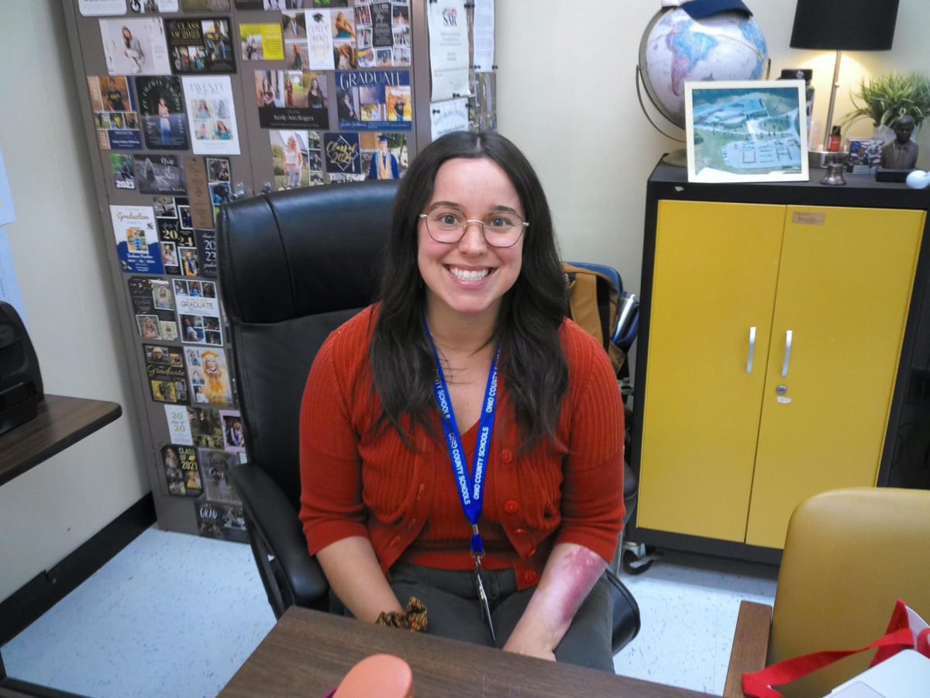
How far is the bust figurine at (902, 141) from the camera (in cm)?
189.3
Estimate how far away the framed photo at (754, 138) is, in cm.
190.6
